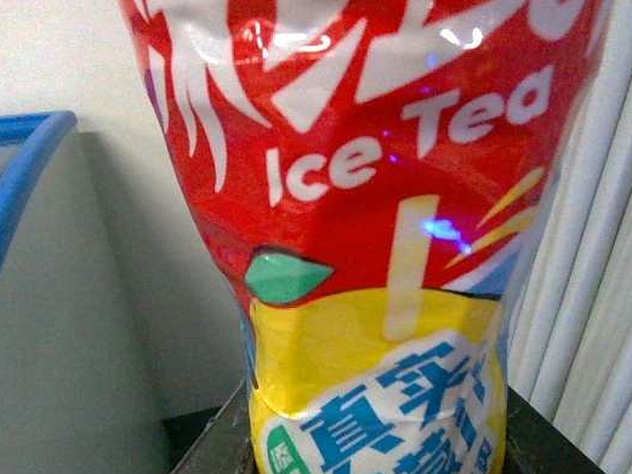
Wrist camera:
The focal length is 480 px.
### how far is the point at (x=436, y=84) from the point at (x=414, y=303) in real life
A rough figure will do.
Best guess: 3 centimetres.

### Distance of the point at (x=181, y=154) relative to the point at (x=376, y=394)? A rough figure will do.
4 centimetres

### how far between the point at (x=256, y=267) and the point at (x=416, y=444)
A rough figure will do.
Looks like 3 centimetres.

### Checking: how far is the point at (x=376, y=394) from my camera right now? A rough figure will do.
Estimated at 6 centimetres.

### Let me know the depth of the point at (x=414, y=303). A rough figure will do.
Approximately 6 centimetres.

